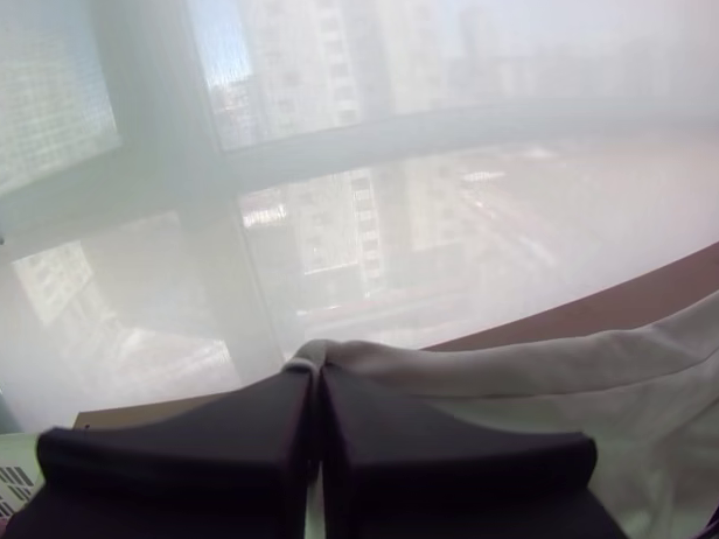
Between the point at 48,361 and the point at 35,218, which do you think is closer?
the point at 35,218

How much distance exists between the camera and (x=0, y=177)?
412 mm

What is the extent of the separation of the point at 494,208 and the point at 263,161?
354 millimetres

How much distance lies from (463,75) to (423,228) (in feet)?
0.766

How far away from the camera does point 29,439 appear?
314mm

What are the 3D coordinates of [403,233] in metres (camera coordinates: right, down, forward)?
(0.065, -0.052, 0.592)

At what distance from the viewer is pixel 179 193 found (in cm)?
49.7

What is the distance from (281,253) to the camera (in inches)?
22.30

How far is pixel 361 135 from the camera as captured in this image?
518 millimetres

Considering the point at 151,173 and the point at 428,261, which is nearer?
the point at 151,173

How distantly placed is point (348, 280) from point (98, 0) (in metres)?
0.549

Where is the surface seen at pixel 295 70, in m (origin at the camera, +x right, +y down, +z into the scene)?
(-0.076, -0.253, 0.463)

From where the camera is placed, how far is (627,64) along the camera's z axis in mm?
528

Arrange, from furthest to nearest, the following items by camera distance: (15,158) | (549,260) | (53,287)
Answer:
(549,260) → (53,287) → (15,158)

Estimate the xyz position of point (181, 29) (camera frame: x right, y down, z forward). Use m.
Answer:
(-0.216, -0.306, 0.406)

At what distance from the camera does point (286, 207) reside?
0.540 m

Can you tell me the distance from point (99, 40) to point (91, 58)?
0.028m

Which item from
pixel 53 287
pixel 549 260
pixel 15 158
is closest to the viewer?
pixel 15 158

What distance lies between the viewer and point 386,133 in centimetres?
52.3

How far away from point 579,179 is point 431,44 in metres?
0.342

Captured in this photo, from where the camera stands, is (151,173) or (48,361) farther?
(48,361)

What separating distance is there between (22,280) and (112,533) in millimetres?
691

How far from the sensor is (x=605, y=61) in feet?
1.709
